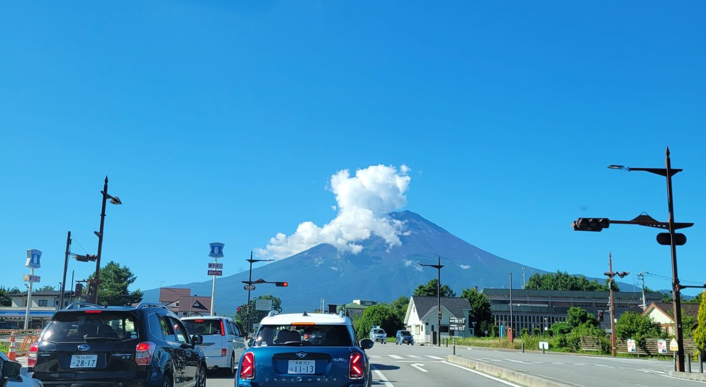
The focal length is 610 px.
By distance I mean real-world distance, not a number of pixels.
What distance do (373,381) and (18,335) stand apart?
2057 inches

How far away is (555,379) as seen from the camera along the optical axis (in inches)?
570

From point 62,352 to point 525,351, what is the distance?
150ft

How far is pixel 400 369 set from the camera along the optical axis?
71.3ft

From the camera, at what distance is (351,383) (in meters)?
8.18

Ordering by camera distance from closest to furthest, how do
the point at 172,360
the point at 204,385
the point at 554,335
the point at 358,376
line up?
the point at 358,376, the point at 172,360, the point at 204,385, the point at 554,335

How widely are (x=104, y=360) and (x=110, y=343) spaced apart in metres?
0.25

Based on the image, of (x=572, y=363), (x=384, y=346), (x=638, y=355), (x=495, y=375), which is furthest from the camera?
(x=384, y=346)

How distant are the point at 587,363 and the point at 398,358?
9.41 metres

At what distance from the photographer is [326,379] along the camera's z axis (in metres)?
8.14

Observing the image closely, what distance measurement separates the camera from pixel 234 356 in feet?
57.7

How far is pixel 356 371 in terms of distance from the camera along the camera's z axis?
822cm

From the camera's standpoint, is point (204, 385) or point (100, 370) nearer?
point (100, 370)

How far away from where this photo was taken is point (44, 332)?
912 centimetres

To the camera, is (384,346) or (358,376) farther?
(384,346)

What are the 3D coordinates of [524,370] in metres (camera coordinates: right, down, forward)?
(5.91, 6.07, 20.91)

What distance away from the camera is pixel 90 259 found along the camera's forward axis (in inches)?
1254

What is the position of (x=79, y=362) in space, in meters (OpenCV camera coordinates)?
(-4.00, 2.47, 8.88)

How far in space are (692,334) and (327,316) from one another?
4039cm

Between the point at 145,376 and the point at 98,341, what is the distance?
2.92 feet

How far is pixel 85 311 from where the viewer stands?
30.5ft

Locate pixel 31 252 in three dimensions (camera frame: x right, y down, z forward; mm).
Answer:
(-38397, 7064, 72438)

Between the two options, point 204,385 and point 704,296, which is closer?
point 204,385
